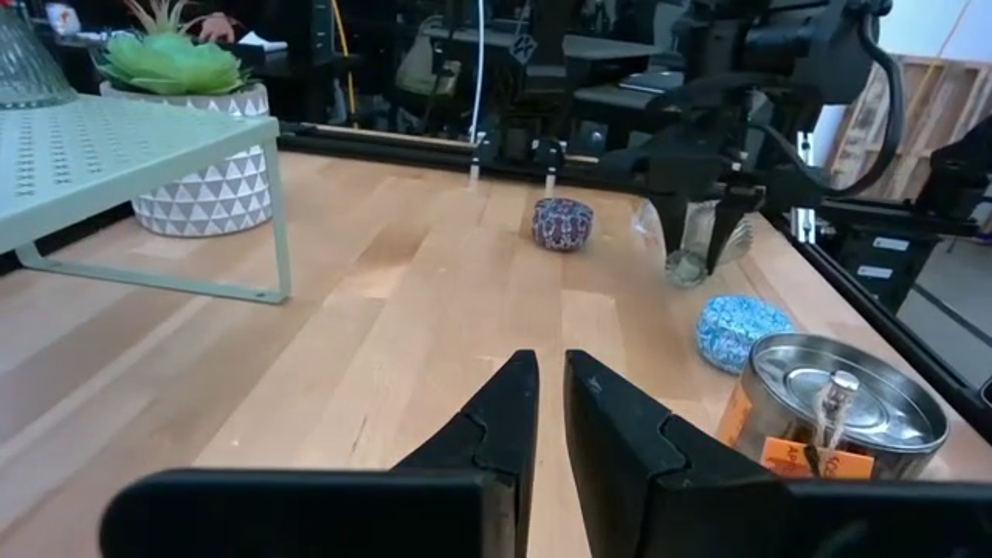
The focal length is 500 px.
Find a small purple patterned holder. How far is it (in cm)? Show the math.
Position in the image: (563, 216)
Endpoints: (534, 220), (589, 229)
Size in pixels = √((589 - 534)² + (229 - 220)²) = 56 px
Real size ≈ 5.7 cm
Distance = focal length · real size / size in pixels = 500 · 5.7 / 56 = 50.9 cm
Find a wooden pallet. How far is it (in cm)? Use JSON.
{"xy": [952, 106], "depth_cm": 326.1}
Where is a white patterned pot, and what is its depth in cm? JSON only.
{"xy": [211, 203], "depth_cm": 46.5}
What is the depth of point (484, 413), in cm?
7.4
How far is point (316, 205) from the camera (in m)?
0.579
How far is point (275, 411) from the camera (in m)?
0.297
